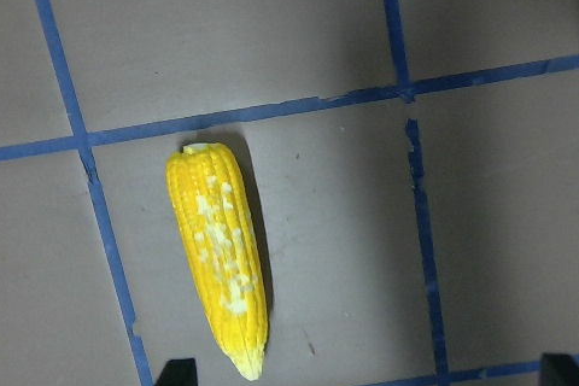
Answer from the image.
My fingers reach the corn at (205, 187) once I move 9.0 centimetres to the left, 2.1 centimetres up and 21.1 centimetres forward.
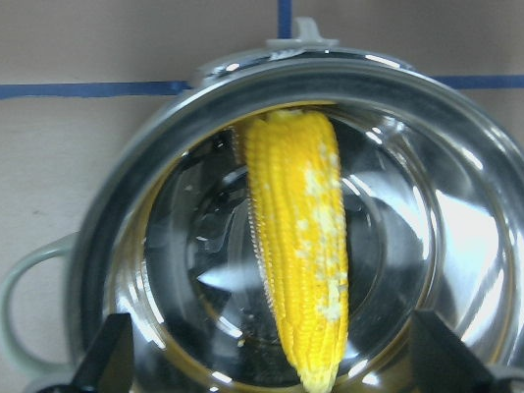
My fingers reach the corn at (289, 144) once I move 1.9 centimetres to the right, 5.5 centimetres up and 9.7 centimetres forward.
